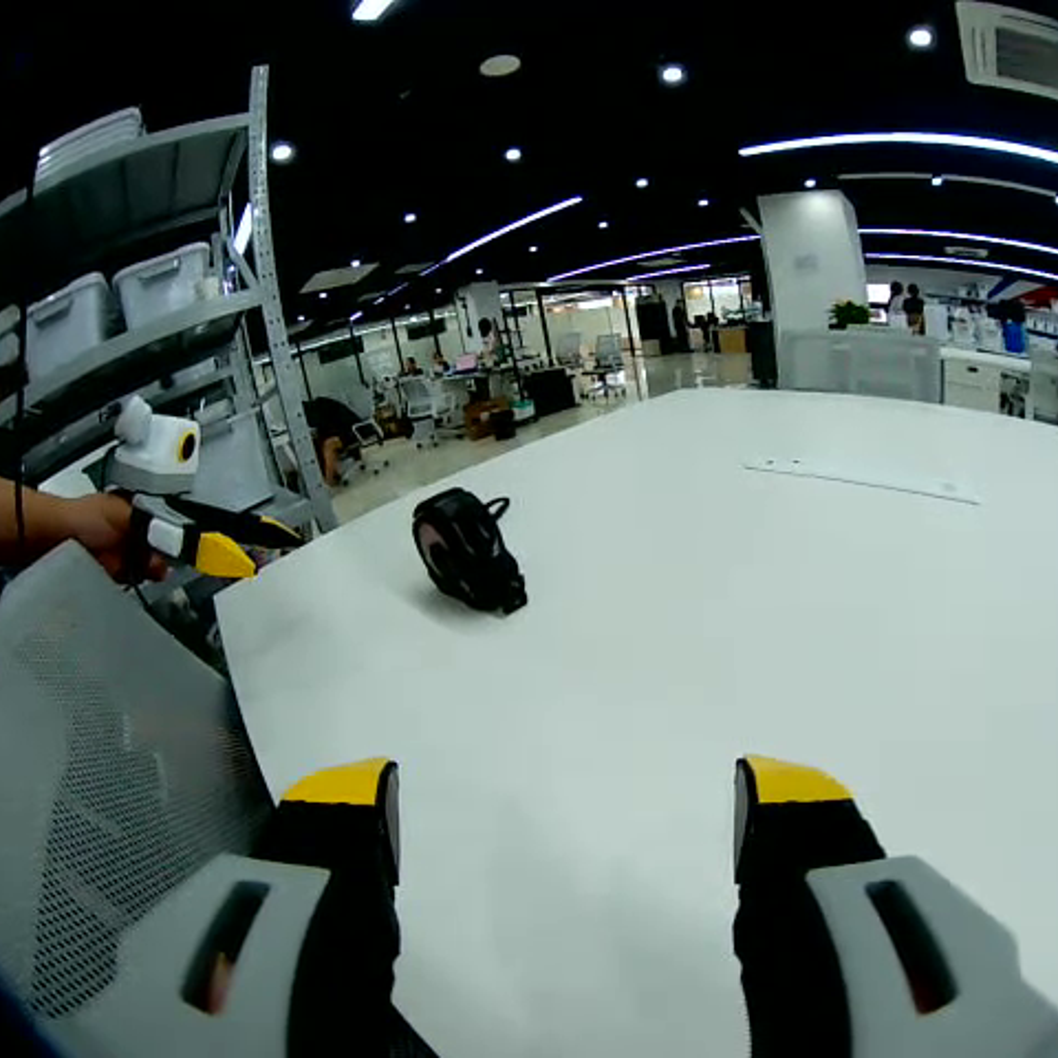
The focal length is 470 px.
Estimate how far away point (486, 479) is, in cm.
69.1
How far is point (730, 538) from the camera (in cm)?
38.7
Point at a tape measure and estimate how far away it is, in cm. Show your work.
Pixel: (468, 549)
Edges: (453, 487), (478, 608)
Apparent size = √((478 - 453)² + (608 - 487)²) = 124 px
Actual size ≈ 9.5 cm
Distance = focal length · actual size / apparent size = 470 · 9.5 / 124 = 36.0 cm
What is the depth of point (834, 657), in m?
0.233
